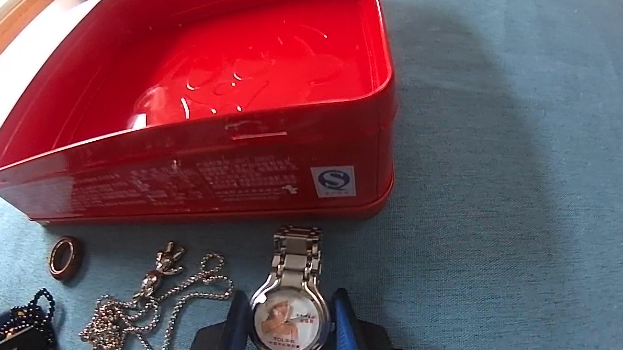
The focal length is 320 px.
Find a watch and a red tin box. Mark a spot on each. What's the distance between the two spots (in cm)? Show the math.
Watch: pixel (291, 319), depth ≈ 10.7 cm
Red tin box: pixel (230, 83), depth ≈ 20.5 cm
Gap in the image plane ≈ 13.4 cm
Depth gap = 20.5 − 10.7 = 9.8 cm
Straight-line distance = √(gap in the image plane² + depth gap²) = √(13.4² + 9.8²) = 16.6 cm
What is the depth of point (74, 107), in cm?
22.8
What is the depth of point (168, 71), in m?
0.23
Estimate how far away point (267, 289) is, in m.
0.11
